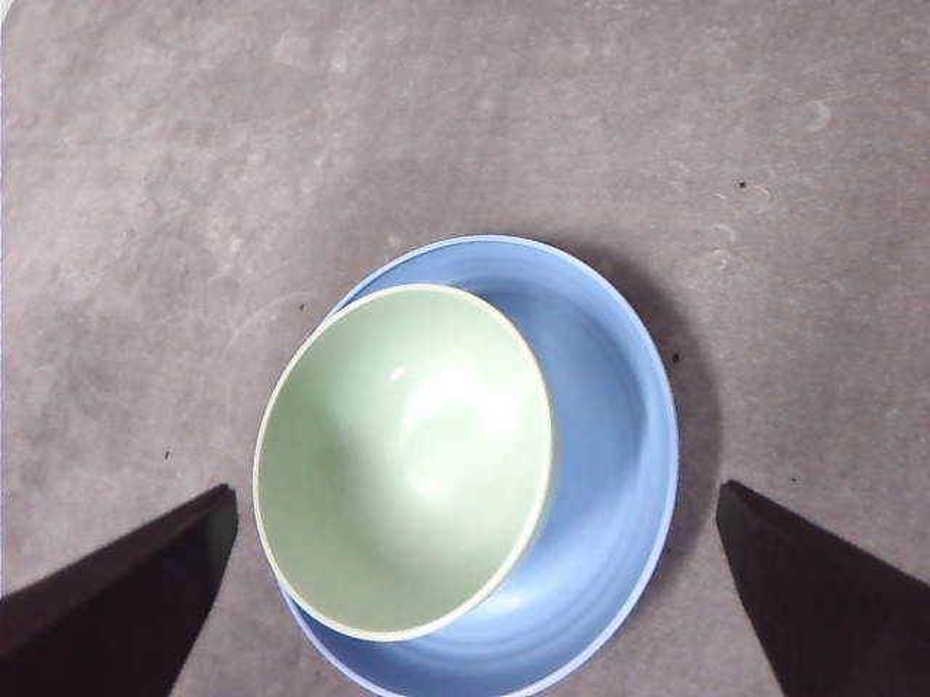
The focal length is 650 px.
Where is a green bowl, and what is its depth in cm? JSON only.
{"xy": [404, 449], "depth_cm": 29.0}
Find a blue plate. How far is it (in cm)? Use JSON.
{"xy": [576, 587], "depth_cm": 26.2}
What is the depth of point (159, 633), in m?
0.098
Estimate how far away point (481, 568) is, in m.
0.247
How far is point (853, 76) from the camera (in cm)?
27.8
